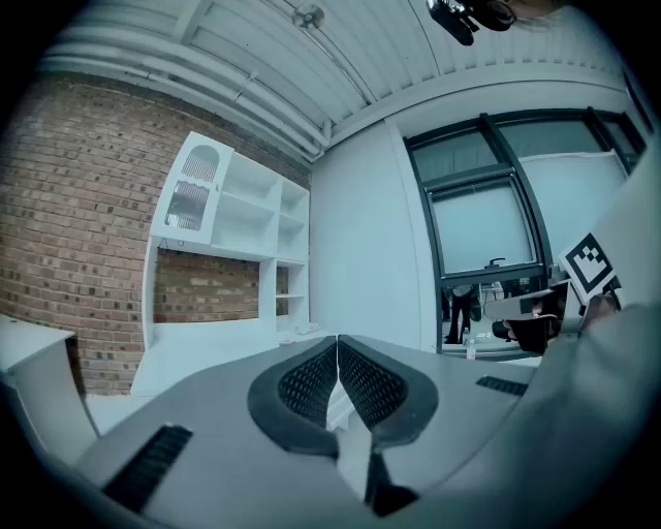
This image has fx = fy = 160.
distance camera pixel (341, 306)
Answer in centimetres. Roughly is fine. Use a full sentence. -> In camera coordinates, pixel (341, 306) has a depth of 130 centimeters.
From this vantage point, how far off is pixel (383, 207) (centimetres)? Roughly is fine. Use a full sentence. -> As far as I can tell, pixel (383, 207) is 117 centimeters from the camera.
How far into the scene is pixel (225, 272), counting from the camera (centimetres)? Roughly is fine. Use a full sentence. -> The distance from the camera to pixel (225, 272) is 95 centimeters.
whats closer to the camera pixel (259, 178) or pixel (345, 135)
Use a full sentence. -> Comparing pixel (259, 178) and pixel (345, 135), the smaller distance from the camera belongs to pixel (259, 178).
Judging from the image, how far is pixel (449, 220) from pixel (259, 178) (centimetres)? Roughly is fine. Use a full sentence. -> The direct distance between pixel (449, 220) and pixel (259, 178) works out to 158 centimeters.
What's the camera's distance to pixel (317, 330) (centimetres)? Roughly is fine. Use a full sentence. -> The distance from the camera to pixel (317, 330) is 99 centimeters.
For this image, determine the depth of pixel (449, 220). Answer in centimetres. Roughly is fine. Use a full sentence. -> Along the camera's viewing axis, pixel (449, 220) is 113 centimeters out.
